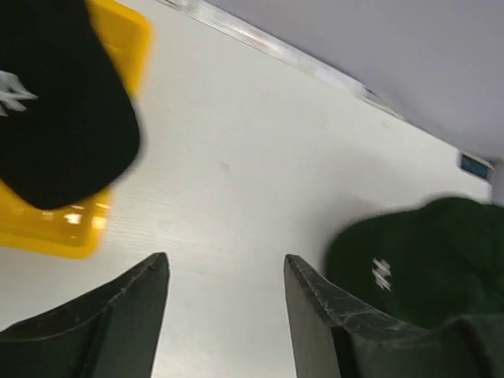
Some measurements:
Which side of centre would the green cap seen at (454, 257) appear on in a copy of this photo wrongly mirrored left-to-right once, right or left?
left
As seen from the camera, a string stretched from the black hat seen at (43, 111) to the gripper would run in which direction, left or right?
right
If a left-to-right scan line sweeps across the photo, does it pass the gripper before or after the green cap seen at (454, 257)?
before
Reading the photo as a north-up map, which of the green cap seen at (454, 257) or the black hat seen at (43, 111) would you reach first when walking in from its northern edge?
the black hat
